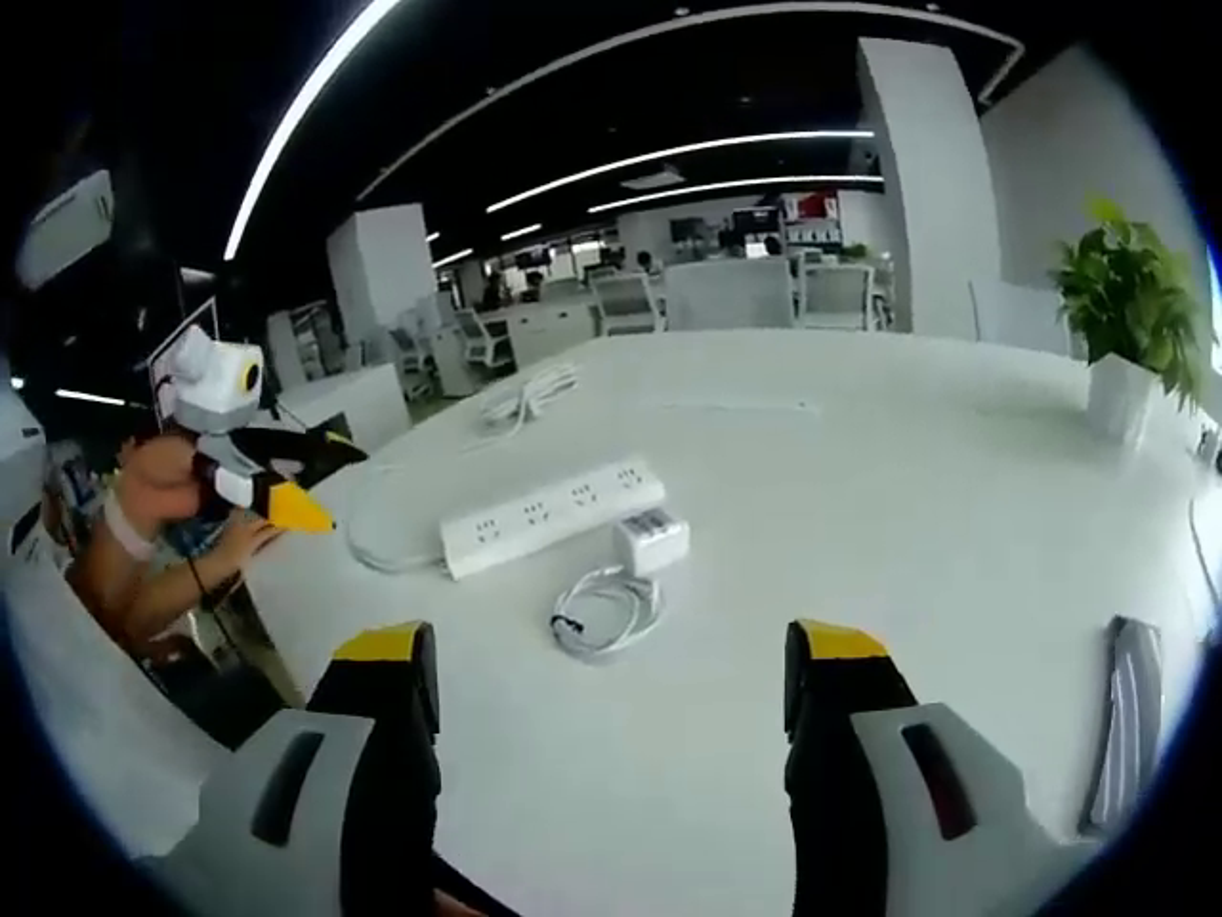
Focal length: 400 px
will need to grip the charger located at (652,541), how wide is it Around 5.0 cm.
Tell me the distance from the camera to the charger located at (652,541). Around 27.6 cm.
